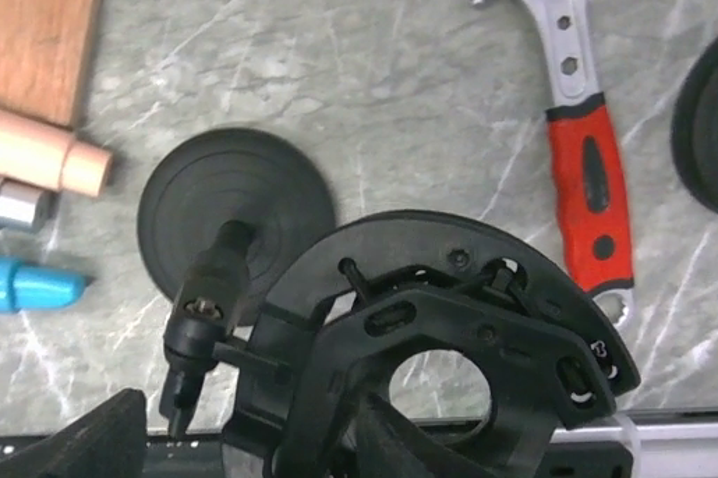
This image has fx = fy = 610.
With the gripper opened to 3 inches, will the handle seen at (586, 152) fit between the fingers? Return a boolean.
True
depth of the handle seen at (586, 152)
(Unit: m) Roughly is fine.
0.31 meters
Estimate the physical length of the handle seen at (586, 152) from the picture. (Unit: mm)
103 millimeters
